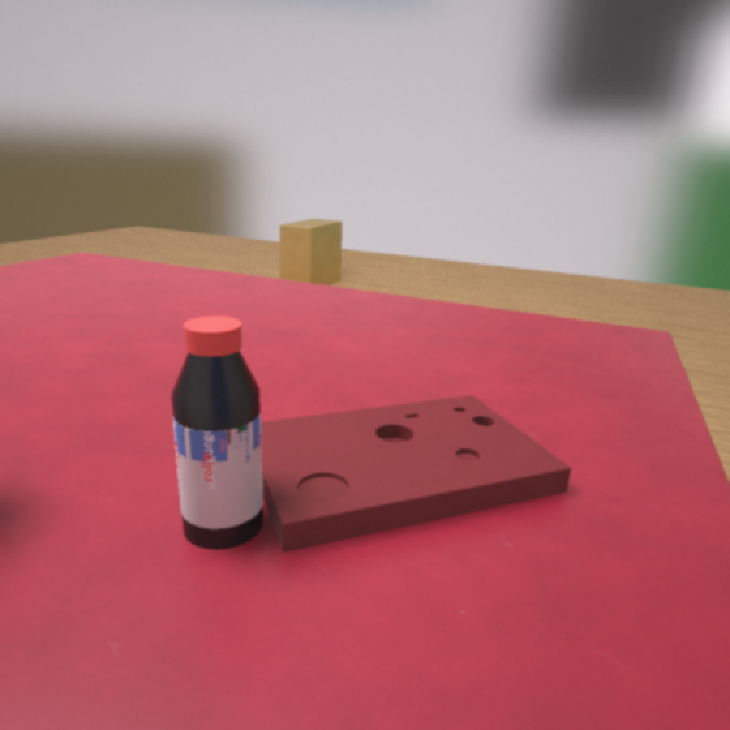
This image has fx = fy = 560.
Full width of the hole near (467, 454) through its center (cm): 1.7
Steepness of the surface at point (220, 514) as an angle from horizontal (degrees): 90
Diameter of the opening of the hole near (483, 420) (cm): 1.8
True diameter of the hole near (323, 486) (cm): 3.3
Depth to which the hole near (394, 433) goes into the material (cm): 1.2
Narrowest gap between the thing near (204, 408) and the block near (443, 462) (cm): 0.4
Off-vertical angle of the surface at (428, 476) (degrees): 90
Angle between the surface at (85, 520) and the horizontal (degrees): 0
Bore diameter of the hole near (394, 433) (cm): 3.0
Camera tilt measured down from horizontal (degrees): 21
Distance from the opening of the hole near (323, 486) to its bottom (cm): 0.4
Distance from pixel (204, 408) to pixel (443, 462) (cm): 17.5
